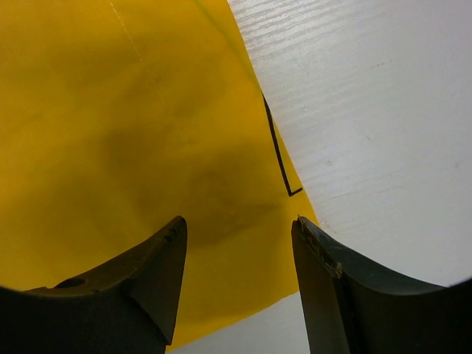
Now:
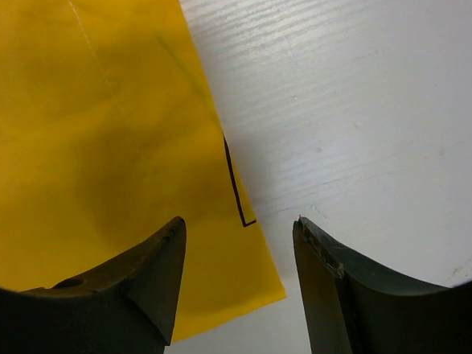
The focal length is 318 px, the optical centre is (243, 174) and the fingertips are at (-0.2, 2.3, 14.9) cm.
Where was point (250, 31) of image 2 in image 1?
[259, 39]
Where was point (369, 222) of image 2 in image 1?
[382, 235]
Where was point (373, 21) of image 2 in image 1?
[387, 28]
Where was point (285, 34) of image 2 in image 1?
[296, 42]
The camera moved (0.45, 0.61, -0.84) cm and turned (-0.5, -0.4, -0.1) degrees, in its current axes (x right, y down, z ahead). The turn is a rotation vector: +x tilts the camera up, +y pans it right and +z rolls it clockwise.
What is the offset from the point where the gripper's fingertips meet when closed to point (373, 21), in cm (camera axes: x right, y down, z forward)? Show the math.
Same point in image 1: (387, 28)
Lens distortion: small
With the camera's turn undone = (387, 28) rotated by (0.5, 0.4, 0.1) degrees = (391, 24)
Parallax in x = 391 − 373 = 18 px
Pixels from centre = 391 − 243 = 148 px
Depth = (focal length × move right − pixels from centre × move ahead) / parallax = (318 × 0.45 − 148 × (-0.84)) / 18 = (143.1 − (-124.32)) / 18 = 267.42 / 18 = 14.9 cm
Right of the camera = (x − centre x) × depth / focal length = (373 − 243) × 14.9 / 318 = 6.1 cm
Down from the camera = (y − centre y) × depth / focal length = (21 − 174) × 14.9 / 318 = -7.2 cm
From the fingertips = (right, down, depth) − fingertips = (6.1, -7.2, 14.9) − (-0.2, 2.3, 14.9) = (6.3, -9.5, 0.0) cm
Between the fingers? no
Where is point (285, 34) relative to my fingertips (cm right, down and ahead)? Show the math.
Same point in image 1: (296, 42)
Lens distortion: small
With the camera's turn undone = (296, 42) rotated by (0.5, 0.4, 0.1) degrees = (299, 39)
Parallax in x = 299 − 285 = 14 px
Pixels from centre = 299 − 243 = 56 px
Depth = (focal length × move right − pixels from centre × move ahead) / parallax = (318 × 0.45 − 56 × (-0.84)) / 14 = (143.1 − (-47.04)) / 14 = 190.14 / 14 = 13.6 cm
Right of the camera = (x − centre x) × depth / focal length = (285 − 243) × 13.6 / 318 = 1.8 cm
Down from the camera = (y − centre y) × depth / focal length = (34 − 174) × 13.6 / 318 = -6.0 cm
From the fingertips = (right, down, depth) − fingertips = (1.8, -6.0, 13.6) − (-0.2, 2.3, 14.9) = (2.0, -8.3, -1.3) cm
Between the fingers? no
